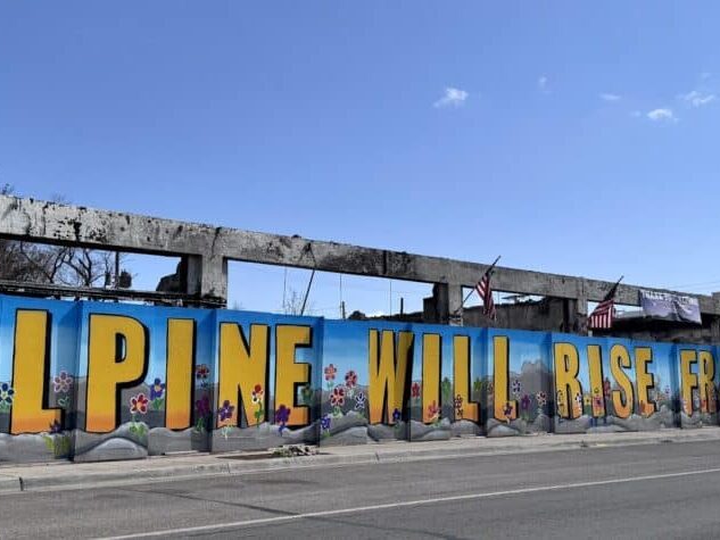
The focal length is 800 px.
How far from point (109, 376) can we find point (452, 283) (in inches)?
394

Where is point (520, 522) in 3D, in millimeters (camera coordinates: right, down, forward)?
(1649, 2596, 8189)

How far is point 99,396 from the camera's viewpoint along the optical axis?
14.0 m

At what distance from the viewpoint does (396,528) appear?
7.86m

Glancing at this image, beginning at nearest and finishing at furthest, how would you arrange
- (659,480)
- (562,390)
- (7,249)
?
(659,480) < (562,390) < (7,249)

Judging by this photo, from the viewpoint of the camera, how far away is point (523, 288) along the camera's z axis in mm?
23043

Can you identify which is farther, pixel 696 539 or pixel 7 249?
pixel 7 249

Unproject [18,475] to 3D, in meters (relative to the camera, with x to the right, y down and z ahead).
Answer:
(-4.91, 2.96, 11.43)

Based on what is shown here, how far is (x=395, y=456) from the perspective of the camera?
15707 mm

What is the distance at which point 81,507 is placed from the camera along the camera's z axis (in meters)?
9.36

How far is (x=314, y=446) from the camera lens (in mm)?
16682

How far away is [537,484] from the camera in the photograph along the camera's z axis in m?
11.5

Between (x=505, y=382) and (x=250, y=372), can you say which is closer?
(x=250, y=372)

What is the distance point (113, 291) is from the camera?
14927 mm

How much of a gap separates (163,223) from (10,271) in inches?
761

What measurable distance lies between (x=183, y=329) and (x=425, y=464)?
17.2 ft

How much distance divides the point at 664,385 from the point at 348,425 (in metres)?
13.1

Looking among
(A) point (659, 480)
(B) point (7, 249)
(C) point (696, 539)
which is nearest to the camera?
(C) point (696, 539)

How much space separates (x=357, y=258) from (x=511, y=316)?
21.3 meters

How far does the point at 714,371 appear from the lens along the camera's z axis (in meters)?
28.1

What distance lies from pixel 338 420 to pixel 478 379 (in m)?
4.55

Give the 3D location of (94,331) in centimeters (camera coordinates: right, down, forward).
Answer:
(-467, 108, 1400)

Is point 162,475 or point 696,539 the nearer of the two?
point 696,539
